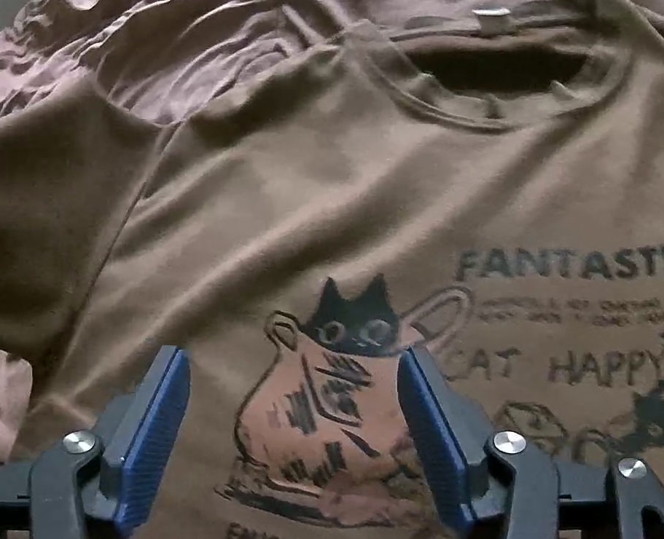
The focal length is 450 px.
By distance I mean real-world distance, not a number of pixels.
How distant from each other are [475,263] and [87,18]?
75.1 centimetres

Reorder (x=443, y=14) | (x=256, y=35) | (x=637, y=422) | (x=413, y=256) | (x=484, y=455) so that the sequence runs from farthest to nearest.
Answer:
(x=256, y=35) → (x=443, y=14) → (x=413, y=256) → (x=637, y=422) → (x=484, y=455)

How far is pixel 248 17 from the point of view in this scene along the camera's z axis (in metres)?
0.375

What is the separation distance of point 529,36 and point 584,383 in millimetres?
208

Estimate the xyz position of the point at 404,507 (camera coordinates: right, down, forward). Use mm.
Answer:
(27, 84, 145)

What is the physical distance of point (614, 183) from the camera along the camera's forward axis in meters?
0.180

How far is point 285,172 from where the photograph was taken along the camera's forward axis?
264 millimetres

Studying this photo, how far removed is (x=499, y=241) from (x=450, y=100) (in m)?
0.102

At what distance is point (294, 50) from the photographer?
1.061 ft

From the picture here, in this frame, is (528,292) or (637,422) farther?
(528,292)

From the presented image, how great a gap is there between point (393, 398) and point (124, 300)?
17.3 centimetres

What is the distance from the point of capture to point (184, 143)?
1.030 ft

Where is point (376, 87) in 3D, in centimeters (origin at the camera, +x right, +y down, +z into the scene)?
(2.9, -11.3, 27.0)

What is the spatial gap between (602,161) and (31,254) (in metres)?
0.299

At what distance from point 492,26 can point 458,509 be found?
280 mm

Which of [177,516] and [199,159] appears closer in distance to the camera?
[177,516]

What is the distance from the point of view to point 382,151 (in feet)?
0.801

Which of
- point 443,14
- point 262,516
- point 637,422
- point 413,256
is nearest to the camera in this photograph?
point 637,422

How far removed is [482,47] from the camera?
24.6 centimetres

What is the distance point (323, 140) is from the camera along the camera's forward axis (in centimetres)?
26.7

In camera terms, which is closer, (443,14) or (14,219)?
(14,219)

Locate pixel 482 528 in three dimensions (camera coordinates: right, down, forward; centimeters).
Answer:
(2.7, 4.5, 6.7)

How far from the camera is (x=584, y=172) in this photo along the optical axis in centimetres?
19.0
